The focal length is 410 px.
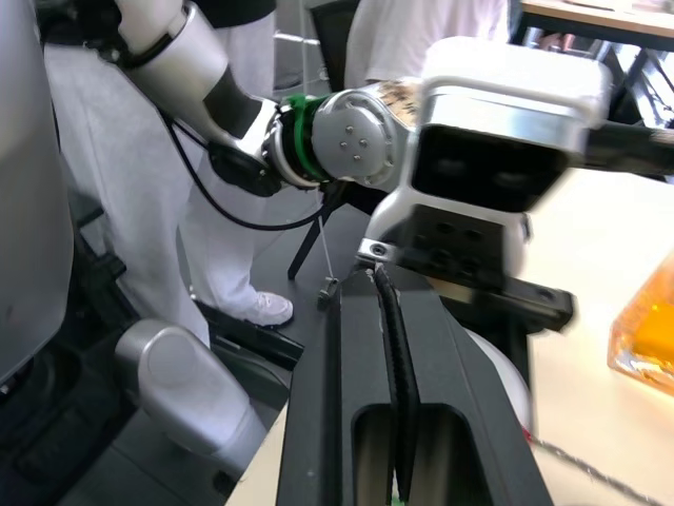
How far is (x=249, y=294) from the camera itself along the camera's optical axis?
113.5 cm

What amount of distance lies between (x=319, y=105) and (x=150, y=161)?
0.429 meters

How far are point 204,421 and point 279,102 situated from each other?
34.5 cm

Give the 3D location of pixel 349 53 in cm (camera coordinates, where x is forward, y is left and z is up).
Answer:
(87.0, -2.7, 41.8)

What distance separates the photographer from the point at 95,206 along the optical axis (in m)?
0.628

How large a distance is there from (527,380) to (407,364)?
0.270ft

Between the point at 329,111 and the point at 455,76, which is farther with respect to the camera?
the point at 329,111

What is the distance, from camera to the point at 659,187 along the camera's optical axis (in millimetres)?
579

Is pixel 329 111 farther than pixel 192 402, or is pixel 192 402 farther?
pixel 192 402

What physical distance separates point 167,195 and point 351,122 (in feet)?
1.644

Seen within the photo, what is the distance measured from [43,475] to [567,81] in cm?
48.1

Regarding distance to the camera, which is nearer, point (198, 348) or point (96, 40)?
point (96, 40)

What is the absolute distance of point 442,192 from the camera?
0.462 feet

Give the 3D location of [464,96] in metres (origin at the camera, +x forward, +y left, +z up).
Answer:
(0.112, -0.035, 0.042)

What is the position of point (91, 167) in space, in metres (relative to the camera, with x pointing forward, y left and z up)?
(0.593, 0.355, 0.121)

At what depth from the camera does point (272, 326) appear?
1.188 m

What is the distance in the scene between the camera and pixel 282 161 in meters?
0.323

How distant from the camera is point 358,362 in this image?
6.4 cm

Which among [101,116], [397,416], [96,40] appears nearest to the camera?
[397,416]

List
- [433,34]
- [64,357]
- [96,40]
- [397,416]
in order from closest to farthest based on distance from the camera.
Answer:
[397,416] < [96,40] < [64,357] < [433,34]

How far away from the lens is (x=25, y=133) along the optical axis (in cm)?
22.8

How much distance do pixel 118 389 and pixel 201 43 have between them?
1.116 feet

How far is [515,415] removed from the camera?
2.37 inches
